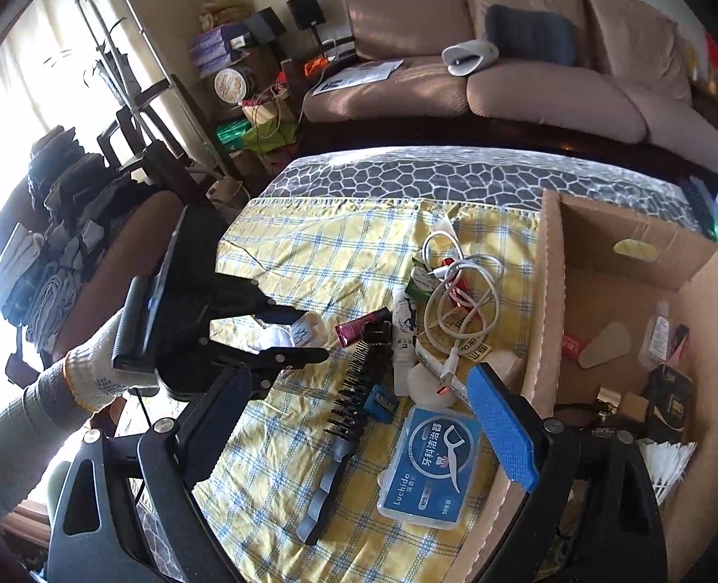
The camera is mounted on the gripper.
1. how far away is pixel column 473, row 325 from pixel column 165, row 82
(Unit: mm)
About 1423 mm.
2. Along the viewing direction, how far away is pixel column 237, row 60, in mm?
About 1138 mm.
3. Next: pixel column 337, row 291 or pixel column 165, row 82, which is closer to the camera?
Pixel column 337, row 291.
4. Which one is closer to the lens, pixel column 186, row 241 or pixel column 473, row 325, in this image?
Pixel column 186, row 241.
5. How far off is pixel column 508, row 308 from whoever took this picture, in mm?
About 255 mm.
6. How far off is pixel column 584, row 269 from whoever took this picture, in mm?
About 243 mm.
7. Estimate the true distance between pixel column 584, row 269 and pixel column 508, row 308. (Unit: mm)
About 108 mm.
